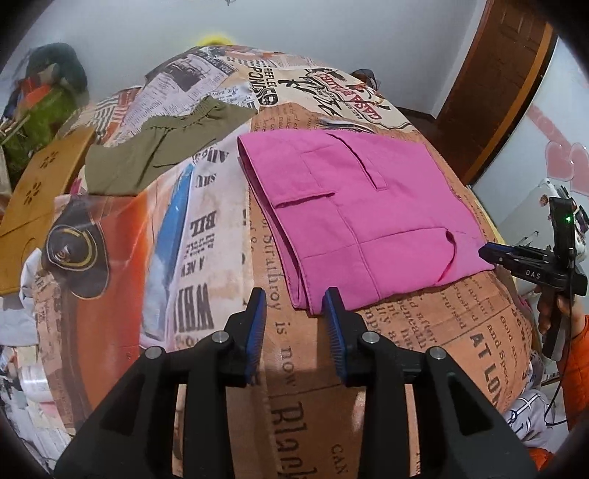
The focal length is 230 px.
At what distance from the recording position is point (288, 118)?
289mm

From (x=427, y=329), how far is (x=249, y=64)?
27.87 inches

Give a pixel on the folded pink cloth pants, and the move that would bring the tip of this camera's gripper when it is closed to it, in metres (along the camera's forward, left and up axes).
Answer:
[360, 206], offset (0.040, -0.051, 0.059)

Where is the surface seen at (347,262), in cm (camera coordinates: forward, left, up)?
(14.0, -3.3, -1.6)

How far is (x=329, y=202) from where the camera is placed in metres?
0.168

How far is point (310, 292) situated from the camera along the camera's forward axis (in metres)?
0.132

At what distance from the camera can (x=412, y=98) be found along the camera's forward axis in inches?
65.51

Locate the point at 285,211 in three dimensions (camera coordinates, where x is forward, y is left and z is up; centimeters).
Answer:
(16.3, 0.8, 1.9)

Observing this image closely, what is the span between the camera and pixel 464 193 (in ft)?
1.103

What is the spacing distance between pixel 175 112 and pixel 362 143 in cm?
43.3

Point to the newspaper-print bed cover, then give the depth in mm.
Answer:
(295, 368), 107 mm

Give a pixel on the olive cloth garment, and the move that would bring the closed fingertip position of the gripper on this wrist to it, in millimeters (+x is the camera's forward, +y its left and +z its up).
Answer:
(154, 155), offset (185, 243, 176)

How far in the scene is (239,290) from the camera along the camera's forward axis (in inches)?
5.45

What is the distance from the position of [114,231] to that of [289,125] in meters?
0.269

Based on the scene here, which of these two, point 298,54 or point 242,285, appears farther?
point 298,54

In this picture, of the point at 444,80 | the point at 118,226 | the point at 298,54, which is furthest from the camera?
the point at 444,80

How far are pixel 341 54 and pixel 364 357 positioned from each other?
178.7 centimetres

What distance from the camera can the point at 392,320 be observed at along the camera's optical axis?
0.413 feet

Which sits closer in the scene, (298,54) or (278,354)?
(278,354)

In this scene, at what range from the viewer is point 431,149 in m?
0.403
